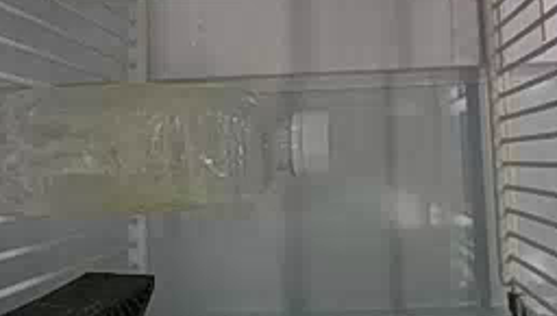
The surface at (444, 33) is at a depth of 35 centimetres.
A string stretched from the surface at (471, 153) to the surface at (444, 33) would measure 10 centimetres.
The z-distance from the camera to the surface at (418, 212) is 38 centimetres.
The Euclidean distance from the surface at (292, 260) to the surface at (399, 44) measures 19 centimetres.
By my estimate, the surface at (181, 49) is 38 centimetres from the camera.
Measured from the camera, the surface at (399, 44) is 36 centimetres away.
